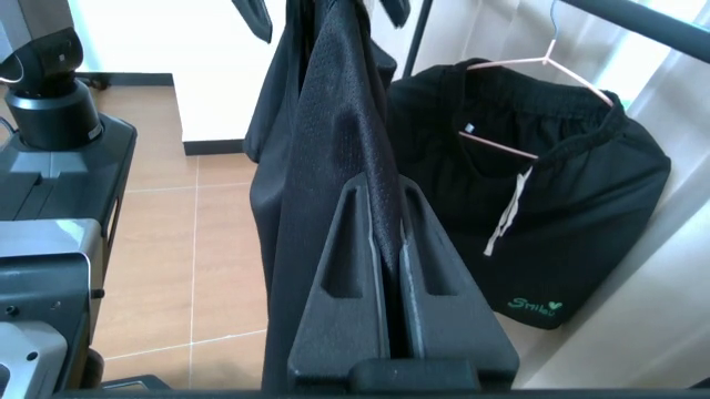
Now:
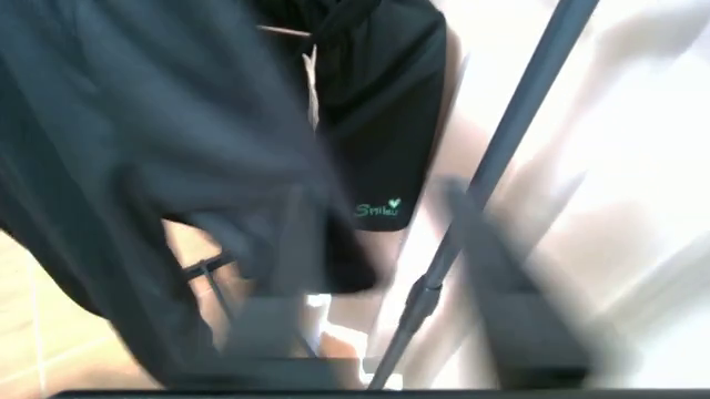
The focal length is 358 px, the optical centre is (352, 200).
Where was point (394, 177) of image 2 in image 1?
[559, 285]
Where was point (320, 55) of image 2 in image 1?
[532, 175]
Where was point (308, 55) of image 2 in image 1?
[523, 174]
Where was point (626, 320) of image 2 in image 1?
out of view
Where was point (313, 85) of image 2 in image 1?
[517, 197]
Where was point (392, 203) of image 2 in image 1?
[551, 305]
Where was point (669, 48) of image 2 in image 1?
out of view
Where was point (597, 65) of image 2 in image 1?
out of view
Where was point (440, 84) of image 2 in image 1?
[646, 218]
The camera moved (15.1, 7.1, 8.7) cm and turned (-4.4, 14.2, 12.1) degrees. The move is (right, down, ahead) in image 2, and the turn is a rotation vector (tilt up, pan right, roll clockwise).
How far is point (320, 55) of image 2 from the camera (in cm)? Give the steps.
In image 1: (532, 175)
Lens distortion: small
Corrected for the turn = (532, 175) rotated by (4.4, -14.2, -12.1) degrees = (422, 125)
Parallax in x = 422 − 320 = 102 px
Pixels from centre = 422 − 352 = 70 px
Depth = (focal length × move right − pixels from centre × move ahead) ÷ parallax = (358 × 15.1 − 70 × 8.7) ÷ 102 = (5405.8 − 609) ÷ 102 = 4796.8 ÷ 102 = 47.0 cm
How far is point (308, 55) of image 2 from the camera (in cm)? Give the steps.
In image 1: (523, 174)
Lens distortion: small
Corrected for the turn = (523, 174) rotated by (4.4, -14.2, -12.1) degrees = (414, 125)
Parallax in x = 414 − 308 = 106 px
Pixels from centre = 414 − 352 = 62 px
Depth = (focal length × move right − pixels from centre × move ahead) ÷ parallax = (358 × 15.1 − 62 × 8.7) ÷ 106 = (5405.8 − 539.4) ÷ 106 = 4866.4 ÷ 106 = 45.9 cm
